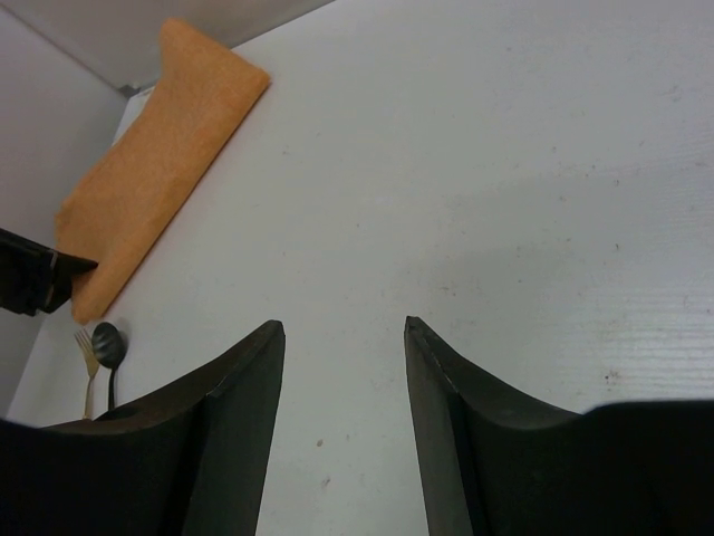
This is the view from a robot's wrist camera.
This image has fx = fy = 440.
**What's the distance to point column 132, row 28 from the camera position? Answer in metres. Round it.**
0.65

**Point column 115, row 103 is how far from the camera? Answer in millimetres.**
810

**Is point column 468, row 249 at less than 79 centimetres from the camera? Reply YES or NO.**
YES

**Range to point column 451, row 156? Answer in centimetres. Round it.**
35

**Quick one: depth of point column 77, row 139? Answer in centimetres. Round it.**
75

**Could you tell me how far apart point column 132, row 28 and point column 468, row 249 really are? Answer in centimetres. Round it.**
64

